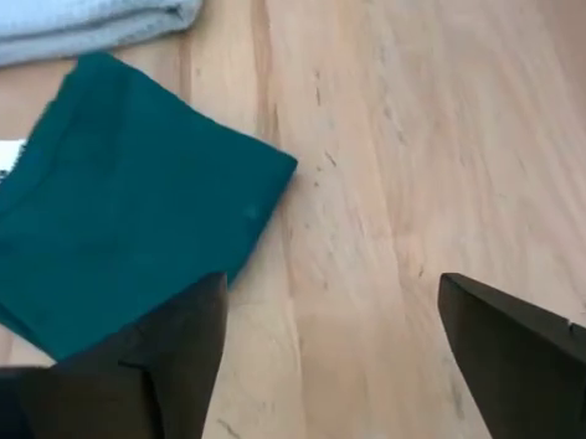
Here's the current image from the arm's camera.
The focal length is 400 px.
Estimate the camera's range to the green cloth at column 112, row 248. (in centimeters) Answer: Somewhere near 17.4 centimeters.
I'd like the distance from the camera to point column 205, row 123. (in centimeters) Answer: Approximately 19.3 centimeters.
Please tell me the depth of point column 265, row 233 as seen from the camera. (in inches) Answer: 7.3 inches.
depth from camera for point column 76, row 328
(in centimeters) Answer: 16.6 centimeters from the camera.
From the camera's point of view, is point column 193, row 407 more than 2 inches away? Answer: yes
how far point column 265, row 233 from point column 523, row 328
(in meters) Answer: That's roughly 0.127 meters.
